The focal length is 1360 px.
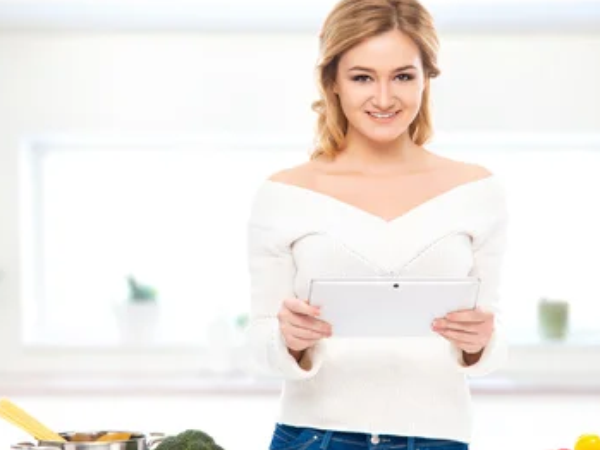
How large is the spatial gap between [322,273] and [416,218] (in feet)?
0.71

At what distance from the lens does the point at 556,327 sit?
5641 millimetres

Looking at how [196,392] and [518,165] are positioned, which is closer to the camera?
[196,392]

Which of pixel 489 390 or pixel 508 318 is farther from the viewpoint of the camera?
pixel 508 318

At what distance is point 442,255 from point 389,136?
252mm

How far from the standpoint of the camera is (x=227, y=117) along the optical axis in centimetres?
562

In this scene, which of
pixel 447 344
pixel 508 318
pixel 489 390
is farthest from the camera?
pixel 508 318

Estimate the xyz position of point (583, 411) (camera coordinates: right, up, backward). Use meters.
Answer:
(1.04, -0.68, -4.96)

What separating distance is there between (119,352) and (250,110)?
3.77 ft

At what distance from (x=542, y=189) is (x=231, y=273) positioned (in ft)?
4.67

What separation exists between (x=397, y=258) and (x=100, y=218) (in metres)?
3.53

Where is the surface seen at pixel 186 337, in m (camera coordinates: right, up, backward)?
(-0.49, -0.49, -5.88)

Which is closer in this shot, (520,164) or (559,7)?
(559,7)

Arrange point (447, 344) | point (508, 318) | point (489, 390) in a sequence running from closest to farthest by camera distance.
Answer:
point (447, 344)
point (489, 390)
point (508, 318)

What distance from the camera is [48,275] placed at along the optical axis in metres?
5.96

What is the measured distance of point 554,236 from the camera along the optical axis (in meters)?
5.97

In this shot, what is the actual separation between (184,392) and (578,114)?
2013 millimetres

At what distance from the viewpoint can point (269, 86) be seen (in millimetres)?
5608

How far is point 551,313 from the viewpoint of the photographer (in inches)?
222

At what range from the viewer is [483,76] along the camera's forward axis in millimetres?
5597

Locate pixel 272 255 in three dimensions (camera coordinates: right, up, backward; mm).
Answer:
(-54, -59, -2654)

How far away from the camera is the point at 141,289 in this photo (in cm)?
567

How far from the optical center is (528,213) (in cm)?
597
